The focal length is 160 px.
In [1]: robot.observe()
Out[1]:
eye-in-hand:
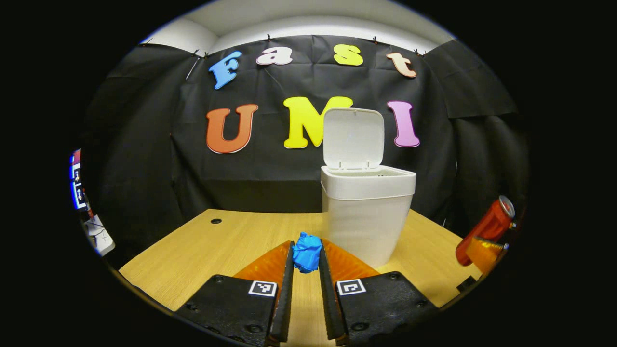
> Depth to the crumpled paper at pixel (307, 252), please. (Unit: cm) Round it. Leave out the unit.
12
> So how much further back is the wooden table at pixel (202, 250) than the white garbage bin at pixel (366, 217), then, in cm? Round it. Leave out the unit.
9
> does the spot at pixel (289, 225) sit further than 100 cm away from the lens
No.
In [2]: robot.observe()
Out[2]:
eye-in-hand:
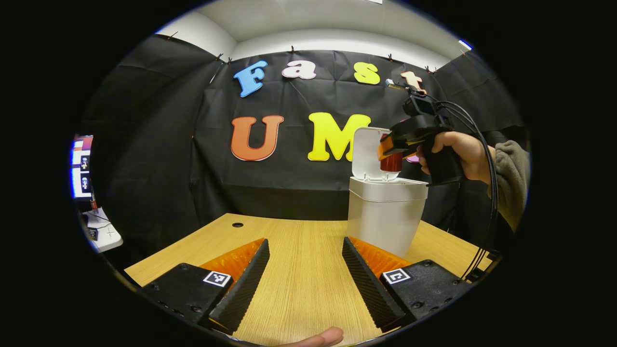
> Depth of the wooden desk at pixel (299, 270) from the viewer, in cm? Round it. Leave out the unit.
32
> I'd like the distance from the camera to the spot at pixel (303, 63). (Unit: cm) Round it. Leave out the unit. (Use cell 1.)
64
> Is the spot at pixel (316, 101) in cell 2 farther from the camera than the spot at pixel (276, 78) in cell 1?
Yes.
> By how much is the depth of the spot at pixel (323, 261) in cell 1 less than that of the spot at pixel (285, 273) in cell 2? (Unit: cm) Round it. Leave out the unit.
20
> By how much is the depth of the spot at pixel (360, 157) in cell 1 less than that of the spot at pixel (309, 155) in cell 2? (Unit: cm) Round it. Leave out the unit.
32
